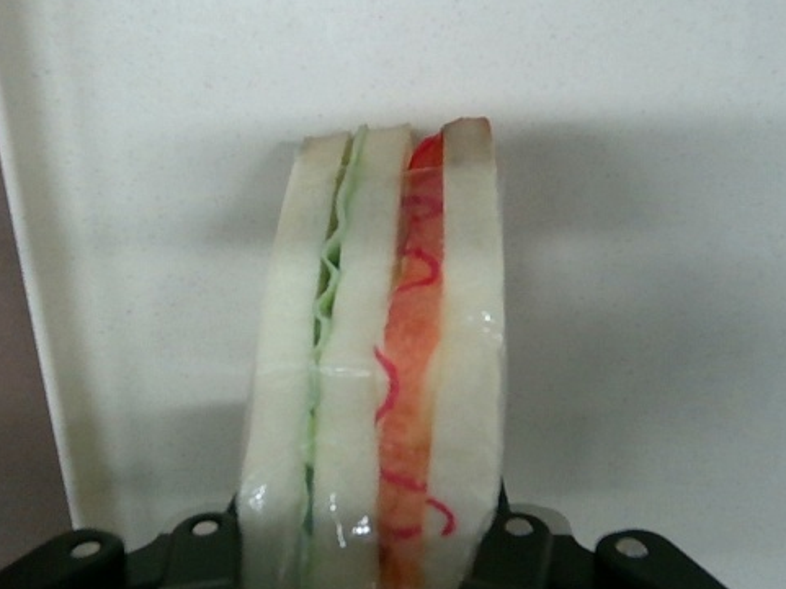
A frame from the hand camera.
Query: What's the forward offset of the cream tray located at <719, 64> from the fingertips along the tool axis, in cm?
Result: 1.4 centimetres
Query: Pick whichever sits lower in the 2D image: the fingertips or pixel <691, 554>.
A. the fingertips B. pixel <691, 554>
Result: B.
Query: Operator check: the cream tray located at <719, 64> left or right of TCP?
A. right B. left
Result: A.
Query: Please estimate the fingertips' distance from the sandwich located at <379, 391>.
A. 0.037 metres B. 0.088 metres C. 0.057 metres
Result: C.
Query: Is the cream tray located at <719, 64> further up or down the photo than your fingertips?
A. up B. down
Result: A.
